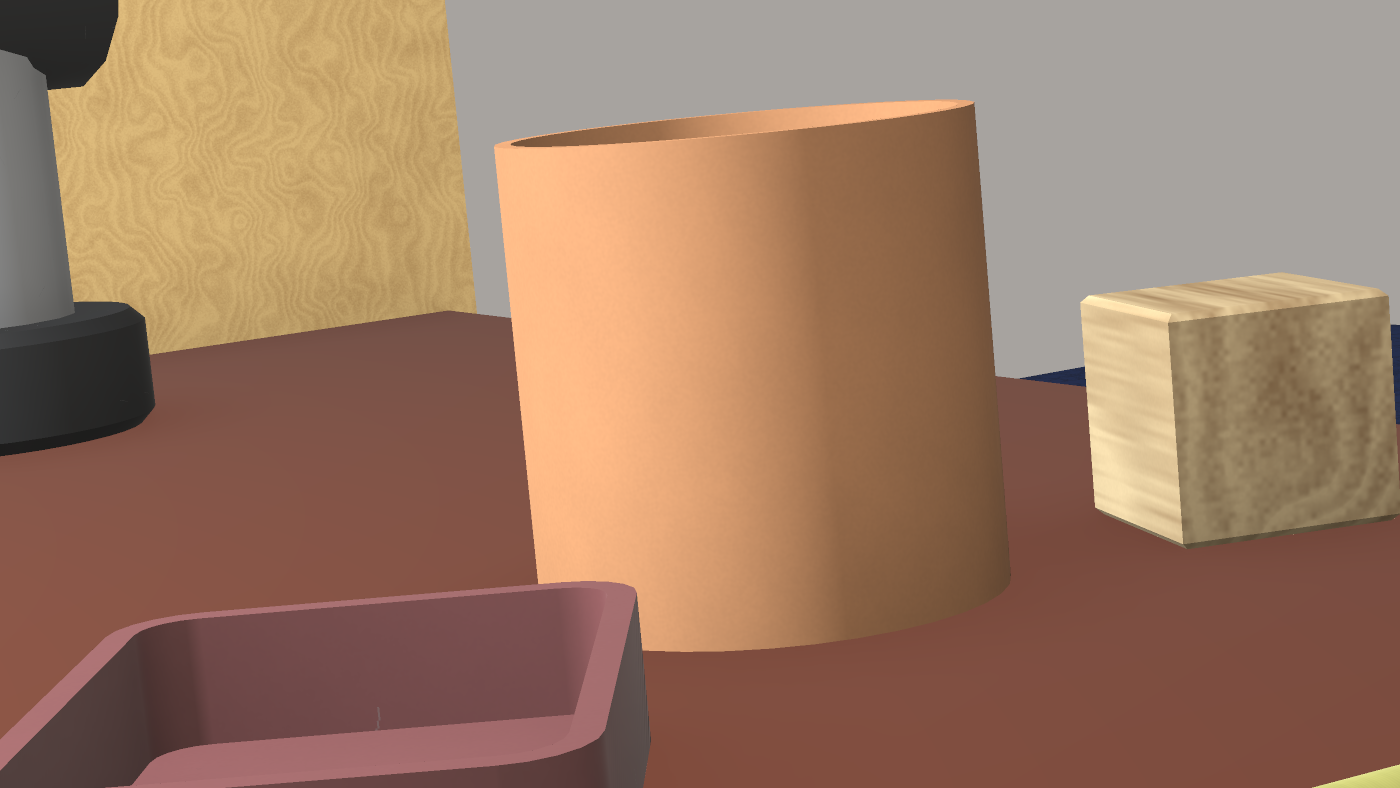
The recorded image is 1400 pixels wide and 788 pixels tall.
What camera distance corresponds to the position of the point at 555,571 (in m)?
0.510

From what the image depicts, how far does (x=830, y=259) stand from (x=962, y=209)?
3.3 cm

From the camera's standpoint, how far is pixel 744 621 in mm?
487

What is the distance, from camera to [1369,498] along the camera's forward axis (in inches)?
21.36

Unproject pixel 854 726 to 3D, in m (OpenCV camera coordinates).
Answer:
(0.024, 0.051, 0.431)

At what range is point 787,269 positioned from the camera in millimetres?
478

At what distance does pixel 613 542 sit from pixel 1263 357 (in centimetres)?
13.2

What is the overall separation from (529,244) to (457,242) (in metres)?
0.603

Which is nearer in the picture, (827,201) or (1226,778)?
(1226,778)

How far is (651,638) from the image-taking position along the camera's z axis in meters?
0.493

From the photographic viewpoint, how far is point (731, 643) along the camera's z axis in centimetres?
48.8

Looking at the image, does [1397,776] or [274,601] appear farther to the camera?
[274,601]

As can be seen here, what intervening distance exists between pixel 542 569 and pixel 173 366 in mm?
504

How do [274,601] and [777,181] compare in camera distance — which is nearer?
[777,181]

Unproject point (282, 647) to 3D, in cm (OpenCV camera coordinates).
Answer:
(-6.5, 4.0, 44.2)

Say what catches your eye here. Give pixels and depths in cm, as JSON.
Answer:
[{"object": "mug", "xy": [760, 369], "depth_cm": 48.0}]

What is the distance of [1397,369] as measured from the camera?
568.4cm

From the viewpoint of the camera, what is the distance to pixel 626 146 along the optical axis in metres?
0.479
